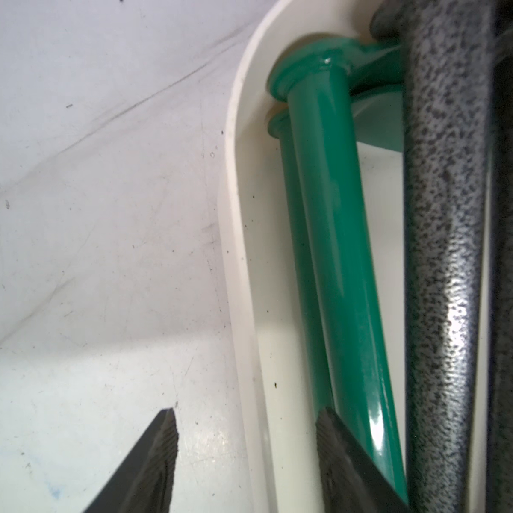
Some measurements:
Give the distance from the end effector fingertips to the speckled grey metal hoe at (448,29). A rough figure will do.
I'd put it at 12cm.
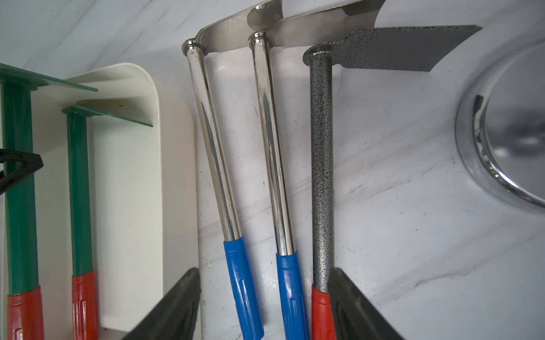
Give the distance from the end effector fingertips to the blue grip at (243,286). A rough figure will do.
I'd put it at 15cm.
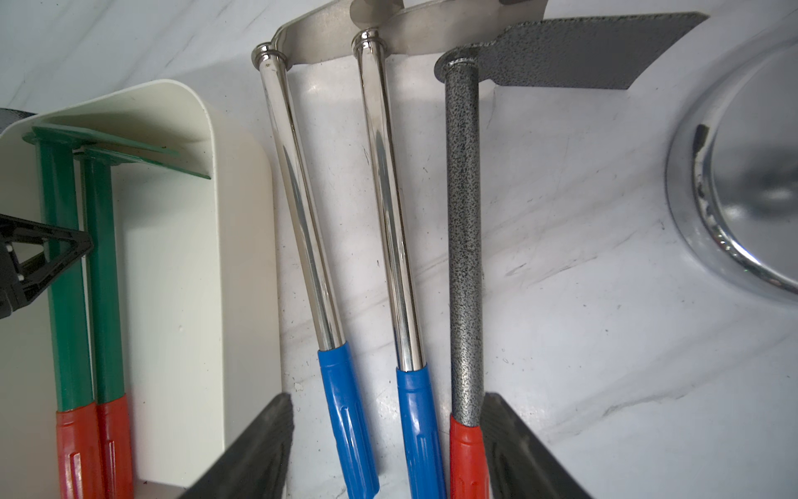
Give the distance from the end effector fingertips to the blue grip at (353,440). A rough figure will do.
I'd put it at 15cm.
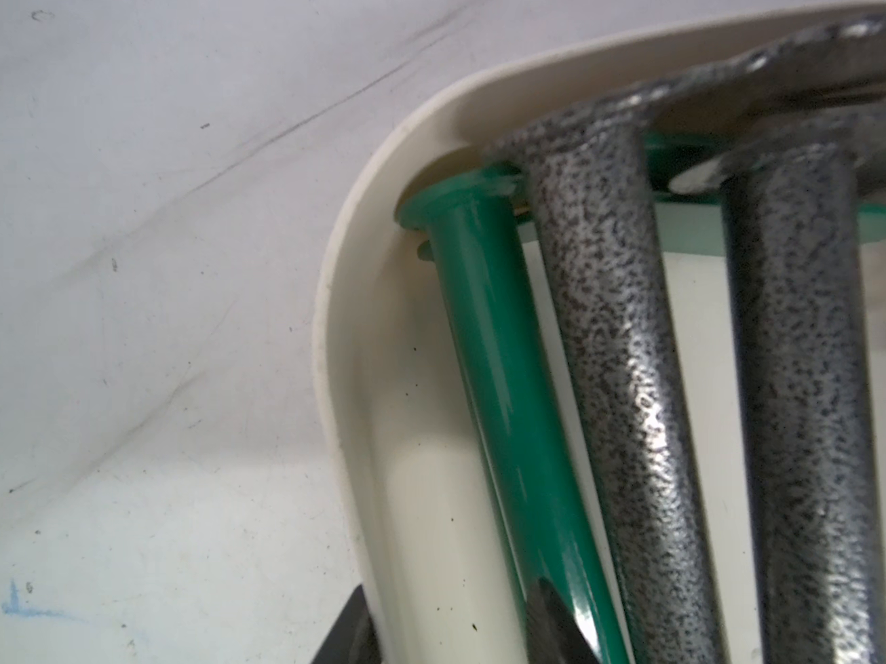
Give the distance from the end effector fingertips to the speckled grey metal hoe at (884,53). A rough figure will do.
I'd put it at 12cm.
